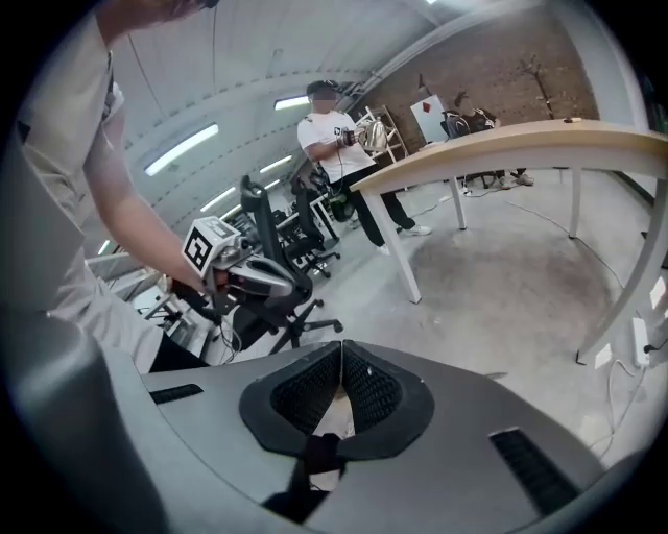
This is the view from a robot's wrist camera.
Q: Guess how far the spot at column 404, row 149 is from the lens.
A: 2487 millimetres
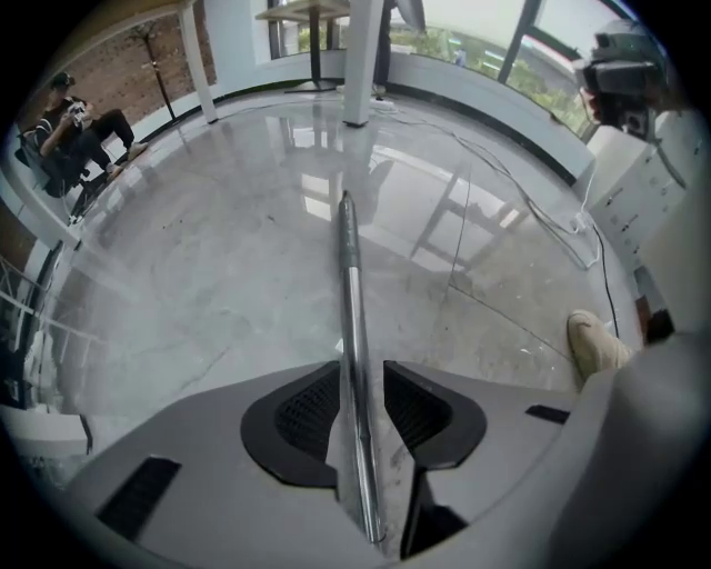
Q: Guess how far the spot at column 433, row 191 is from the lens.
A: 242 millimetres
